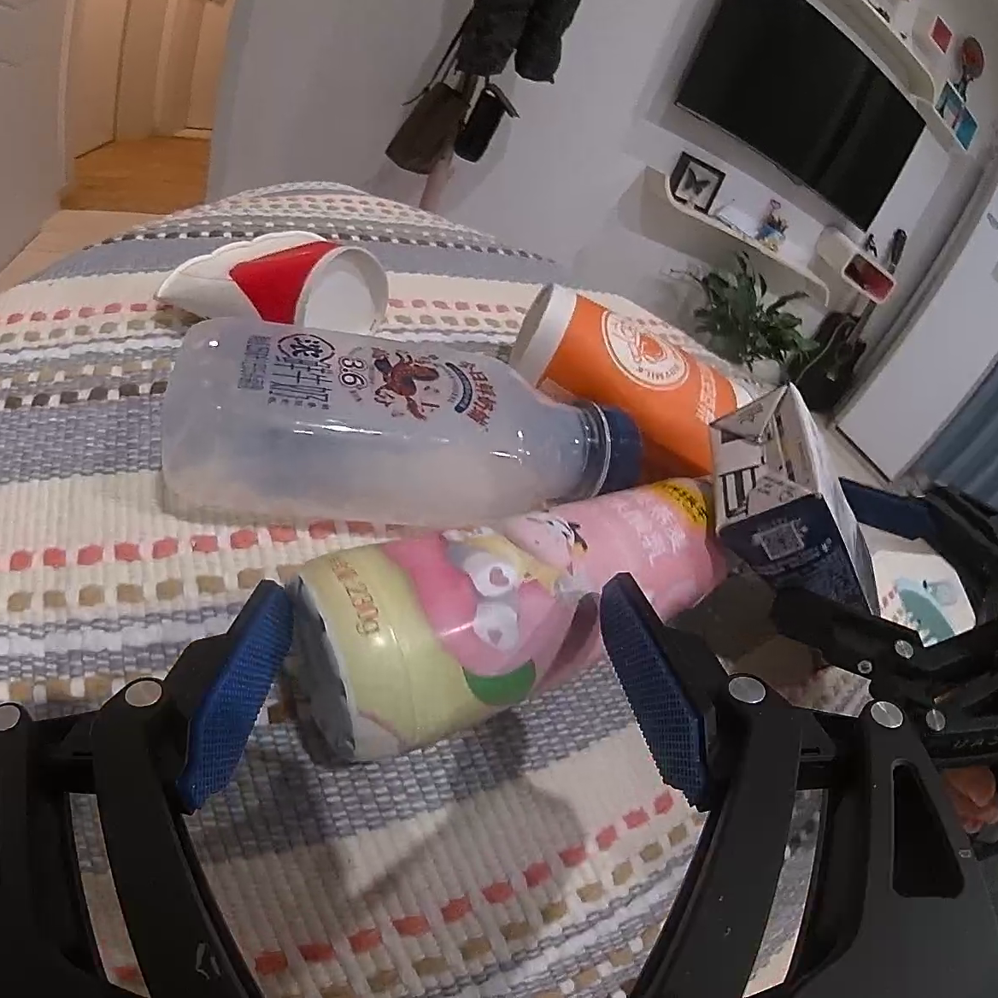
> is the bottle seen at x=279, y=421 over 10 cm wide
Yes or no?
No.
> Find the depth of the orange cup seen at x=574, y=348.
Estimated at 20.8 cm.
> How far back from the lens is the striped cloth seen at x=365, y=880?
10.5 cm or so.
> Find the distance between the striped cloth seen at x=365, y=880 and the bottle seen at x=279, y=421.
Roughly 13.1 cm.
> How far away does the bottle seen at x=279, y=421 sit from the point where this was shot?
The bottle seen at x=279, y=421 sits about 14.3 cm away.
